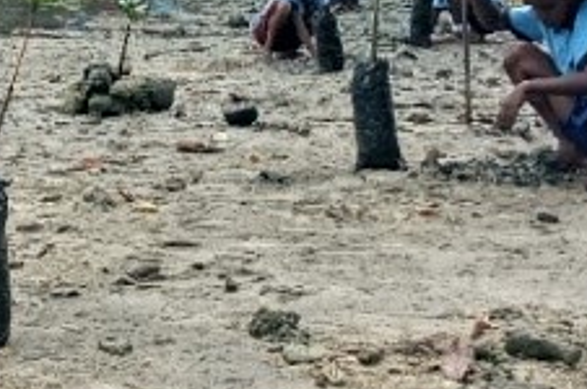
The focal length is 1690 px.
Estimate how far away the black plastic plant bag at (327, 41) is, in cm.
1031.2
